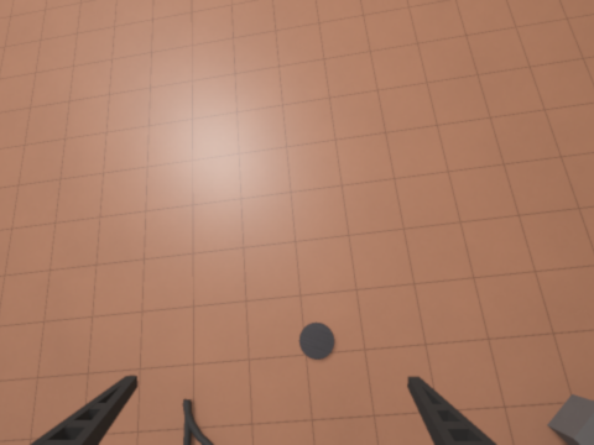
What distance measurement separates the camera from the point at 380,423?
23.0 cm

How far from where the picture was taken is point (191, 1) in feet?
1.164

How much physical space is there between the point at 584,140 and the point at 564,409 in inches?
7.70

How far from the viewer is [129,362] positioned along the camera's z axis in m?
0.260

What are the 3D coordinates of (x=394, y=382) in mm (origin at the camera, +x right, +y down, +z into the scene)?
(66, 110, 236)

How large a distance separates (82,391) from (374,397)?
0.711 ft

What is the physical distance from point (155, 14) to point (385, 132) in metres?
0.271

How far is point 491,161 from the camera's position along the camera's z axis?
271 millimetres

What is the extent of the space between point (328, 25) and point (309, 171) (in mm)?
151

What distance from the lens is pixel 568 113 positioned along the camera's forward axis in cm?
27.4

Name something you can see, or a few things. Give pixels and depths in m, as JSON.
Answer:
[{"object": "block", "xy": [592, 424], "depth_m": 0.195}, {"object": "coin", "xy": [317, 340], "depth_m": 0.247}]

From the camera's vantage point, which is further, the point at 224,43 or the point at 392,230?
the point at 224,43

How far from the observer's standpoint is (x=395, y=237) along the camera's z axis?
0.863 ft

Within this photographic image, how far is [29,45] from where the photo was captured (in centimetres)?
36.5

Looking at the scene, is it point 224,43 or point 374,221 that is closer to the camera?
point 374,221

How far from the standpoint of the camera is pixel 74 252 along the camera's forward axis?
29.1cm

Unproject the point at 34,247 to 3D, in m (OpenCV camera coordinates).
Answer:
(-0.229, 0.022, 0.297)

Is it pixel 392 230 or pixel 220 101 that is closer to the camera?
pixel 392 230
